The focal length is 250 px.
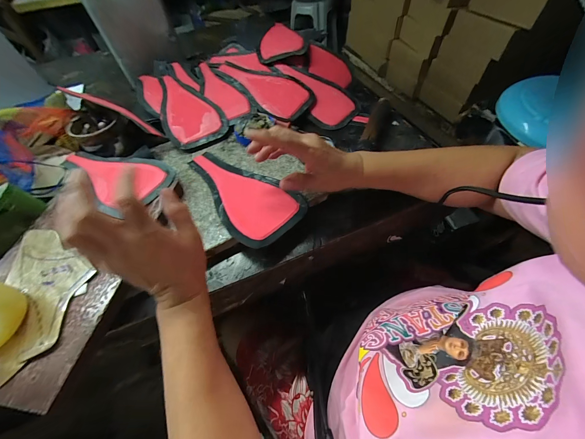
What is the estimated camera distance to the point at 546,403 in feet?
0.487

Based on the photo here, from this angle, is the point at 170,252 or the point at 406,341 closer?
the point at 170,252

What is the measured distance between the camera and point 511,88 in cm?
60.4

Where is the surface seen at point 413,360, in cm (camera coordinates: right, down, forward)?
(12.7, 14.7, 25.8)

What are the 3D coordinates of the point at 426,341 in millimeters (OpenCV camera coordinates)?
(148, 134, 272)

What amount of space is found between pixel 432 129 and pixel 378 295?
0.731 metres

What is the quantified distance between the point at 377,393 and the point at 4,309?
1.202 ft

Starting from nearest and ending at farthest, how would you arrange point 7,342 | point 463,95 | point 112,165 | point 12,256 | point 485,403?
point 485,403 → point 7,342 → point 12,256 → point 112,165 → point 463,95

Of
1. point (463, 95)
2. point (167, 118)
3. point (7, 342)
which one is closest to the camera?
point (7, 342)

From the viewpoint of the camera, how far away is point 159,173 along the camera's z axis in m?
0.378

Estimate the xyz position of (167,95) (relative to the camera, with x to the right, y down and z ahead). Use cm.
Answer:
(-25.1, -24.9, 49.3)

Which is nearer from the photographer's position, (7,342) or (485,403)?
(485,403)

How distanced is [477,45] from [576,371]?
1.106 m

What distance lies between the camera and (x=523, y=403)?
0.159 m

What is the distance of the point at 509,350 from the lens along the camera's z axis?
193 mm

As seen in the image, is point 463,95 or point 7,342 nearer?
point 7,342

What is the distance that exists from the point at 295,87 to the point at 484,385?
1.734 ft

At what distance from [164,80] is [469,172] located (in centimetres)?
59.5

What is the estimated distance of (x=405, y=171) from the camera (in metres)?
0.326

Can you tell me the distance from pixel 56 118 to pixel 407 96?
1.117 meters

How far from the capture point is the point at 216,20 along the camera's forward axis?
155.9 cm

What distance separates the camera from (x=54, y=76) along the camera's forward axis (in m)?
0.758

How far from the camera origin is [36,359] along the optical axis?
238 millimetres
